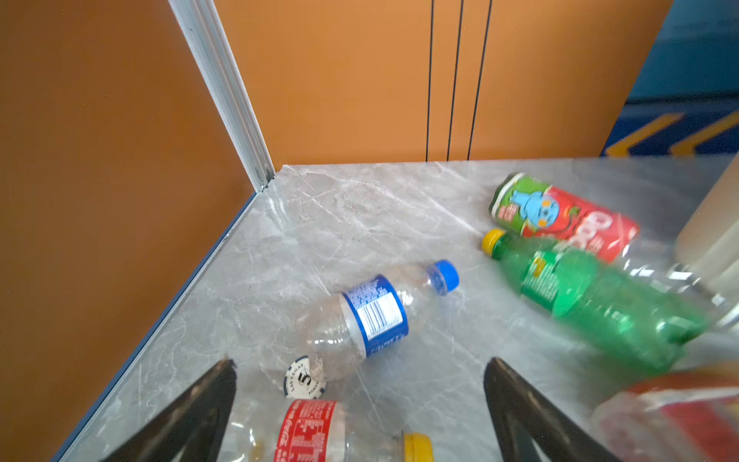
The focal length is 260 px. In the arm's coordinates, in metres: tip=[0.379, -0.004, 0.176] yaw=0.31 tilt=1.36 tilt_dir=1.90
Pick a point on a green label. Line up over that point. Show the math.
Green label: pixel (540, 286)
Going straight down, the gripper lands: below the image
Offset right in the image ≈ 0.154 m
Offset up in the image ≈ 0.104 m
Image right, in the arm's axes = (cos(yaw), sin(yaw)) = (cos(0.31), sin(0.31)) = (0.952, 0.305)
Image up, in the arm's axes = (-sin(yaw), cos(yaw)) = (-0.305, 0.952)
Move = offset right * image right + offset up * image up = 0.154 * (0.952, 0.305) + 0.104 * (-0.305, 0.952) = (0.115, 0.146) m
New position = tip + move = (0.379, -0.004) + (0.115, 0.146) = (0.494, 0.142) m
Length of the move = sqrt(0.115^2 + 0.146^2) = 0.186 m
Lined up to begin with (within 0.02 m)? 0.186 >= 0.02, so no
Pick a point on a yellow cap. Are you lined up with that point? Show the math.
Yellow cap: pixel (494, 236)
Going straight down, the gripper lands: below the image
Offset right in the image ≈ 0.143 m
Offset up in the image ≈ 0.175 m
Image right, in the arm's axes = (cos(yaw), sin(yaw)) = (cos(0.31), sin(0.31)) = (0.952, 0.305)
Image up, in the arm's axes = (-sin(yaw), cos(yaw)) = (-0.305, 0.952)
Move = offset right * image right + offset up * image up = 0.143 * (0.952, 0.305) + 0.175 * (-0.305, 0.952) = (0.083, 0.210) m
New position = tip + move = (0.379, -0.004) + (0.083, 0.210) = (0.462, 0.206) m
Length of the move = sqrt(0.083^2 + 0.210^2) = 0.226 m
Lined up (within 0.02 m)? 0.226 >= 0.02, so no
